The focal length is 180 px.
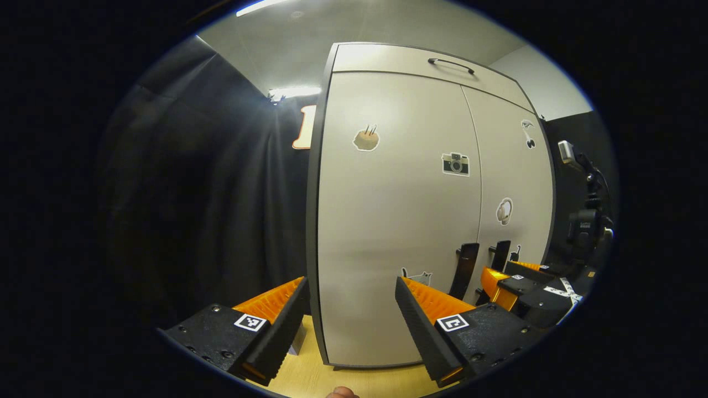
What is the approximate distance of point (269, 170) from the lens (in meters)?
0.85

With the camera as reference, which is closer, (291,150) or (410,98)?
(410,98)

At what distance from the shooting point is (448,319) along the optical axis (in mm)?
62

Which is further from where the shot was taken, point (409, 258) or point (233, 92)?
point (233, 92)

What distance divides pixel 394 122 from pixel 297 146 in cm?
72.3

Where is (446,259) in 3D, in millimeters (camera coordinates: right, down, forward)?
(144, 104, 237)

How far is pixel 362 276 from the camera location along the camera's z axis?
247mm

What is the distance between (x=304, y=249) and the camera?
835 mm

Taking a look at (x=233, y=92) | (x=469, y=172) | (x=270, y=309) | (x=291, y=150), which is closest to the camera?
(x=270, y=309)

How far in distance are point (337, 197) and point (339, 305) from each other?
0.685 ft

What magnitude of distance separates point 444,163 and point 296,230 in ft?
2.53

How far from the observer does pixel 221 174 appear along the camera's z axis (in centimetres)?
56.4

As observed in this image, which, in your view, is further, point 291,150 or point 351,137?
point 291,150

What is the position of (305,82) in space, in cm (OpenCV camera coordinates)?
(-53.0, -145.4, 145.4)

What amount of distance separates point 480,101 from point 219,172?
85.3 centimetres

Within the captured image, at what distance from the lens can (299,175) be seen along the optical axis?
0.84 meters

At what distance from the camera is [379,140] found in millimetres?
244

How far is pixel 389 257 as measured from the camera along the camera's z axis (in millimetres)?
244

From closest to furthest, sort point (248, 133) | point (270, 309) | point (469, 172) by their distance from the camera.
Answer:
point (270, 309) < point (469, 172) < point (248, 133)

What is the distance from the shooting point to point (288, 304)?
0.09 metres

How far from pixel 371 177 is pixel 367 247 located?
0.375 feet

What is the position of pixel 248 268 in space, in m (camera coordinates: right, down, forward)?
(-0.501, 0.364, 0.677)

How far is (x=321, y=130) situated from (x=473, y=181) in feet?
0.83
